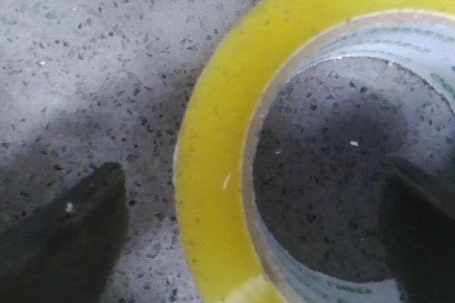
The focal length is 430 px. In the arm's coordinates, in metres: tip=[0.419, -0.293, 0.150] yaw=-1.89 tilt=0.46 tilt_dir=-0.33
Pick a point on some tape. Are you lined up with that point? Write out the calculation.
Tape: pixel (445, 17)
Going straight down, the gripper lands at: (249, 211)
Error right in the picture ≈ 0.044 m
Error up in the picture ≈ 0.049 m
Picture right, in the arm's axes = (cos(yaw), sin(yaw)) = (cos(-1.89), sin(-1.89)) = (-0.314, -0.949)
Picture up, in the arm's axes = (-sin(yaw), cos(yaw)) = (0.949, -0.314)
Move = error right × picture right + error up × picture up = 0.044 × (-0.314, -0.949) + 0.049 × (0.949, -0.314) = (0.033, -0.057) m
New position = tip + move = (0.419, -0.293) + (0.033, -0.057) = (0.452, -0.350) m
Length of the move = √(0.033² + (-0.057)²) = 0.066 m
Lined up (within 0.02 m)? 0.066 ≥ 0.02, so no
